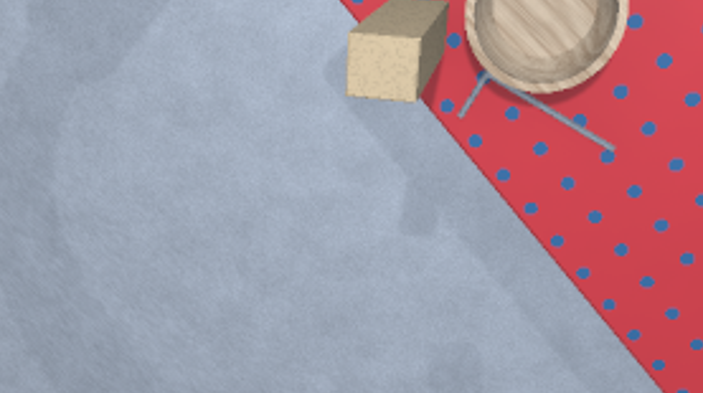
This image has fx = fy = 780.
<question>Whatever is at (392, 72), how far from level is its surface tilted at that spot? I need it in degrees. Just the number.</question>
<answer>0</answer>
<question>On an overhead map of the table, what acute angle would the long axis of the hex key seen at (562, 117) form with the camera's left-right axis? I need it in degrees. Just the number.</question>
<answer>28</answer>
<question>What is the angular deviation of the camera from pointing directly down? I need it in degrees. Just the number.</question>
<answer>25</answer>
